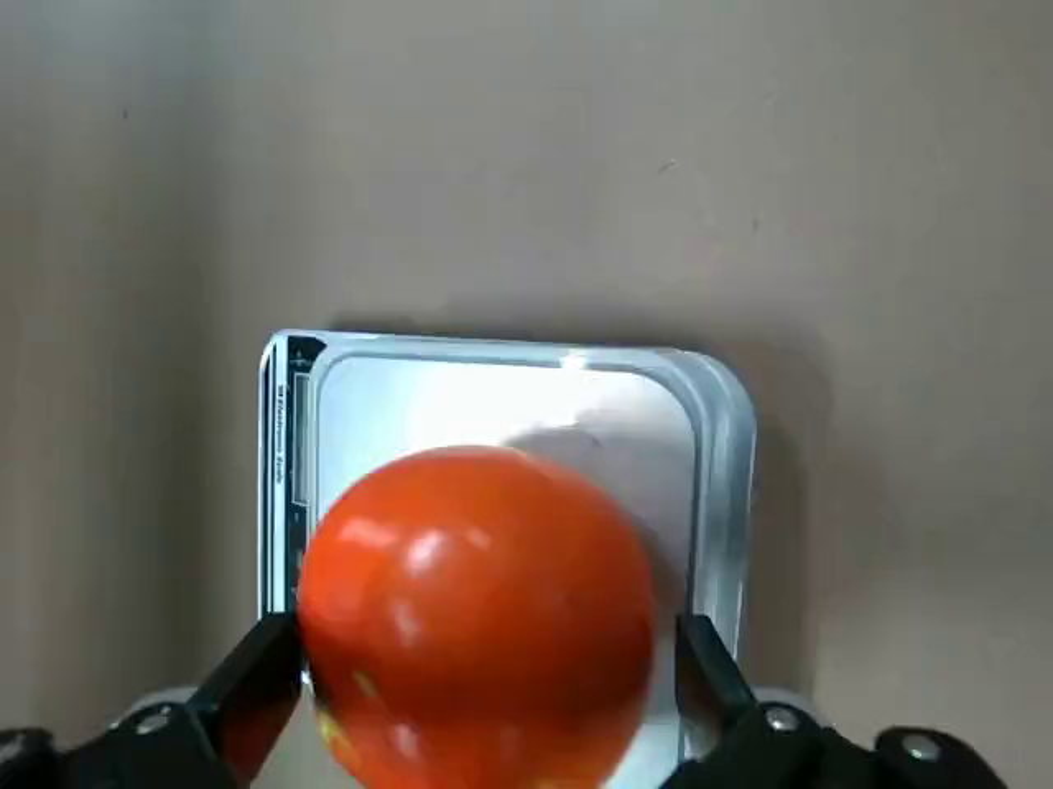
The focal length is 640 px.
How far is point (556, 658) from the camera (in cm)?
12.4
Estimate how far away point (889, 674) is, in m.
0.169
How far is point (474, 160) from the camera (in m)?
0.230
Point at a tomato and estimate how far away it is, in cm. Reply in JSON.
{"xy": [477, 604], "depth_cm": 12.2}
